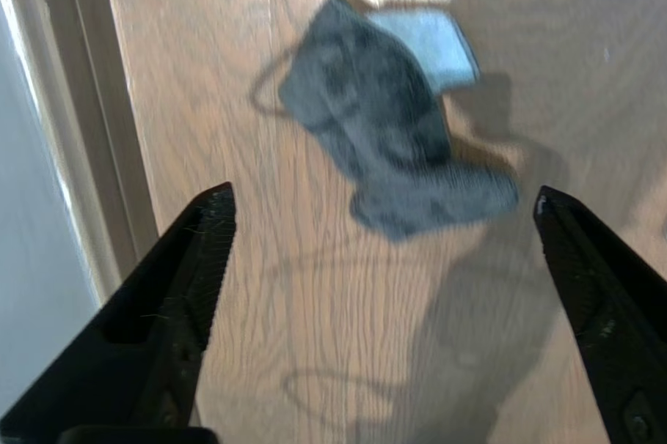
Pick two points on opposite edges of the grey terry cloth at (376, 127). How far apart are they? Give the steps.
True size ≈ 15.9 cm
Opposite edges: (304, 37), (453, 224)
Size in the image = √((453 − 304)² + (224 − 37)²) = 239 px
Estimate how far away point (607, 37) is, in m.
0.279
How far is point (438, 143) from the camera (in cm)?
30.1
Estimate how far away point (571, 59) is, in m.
0.290
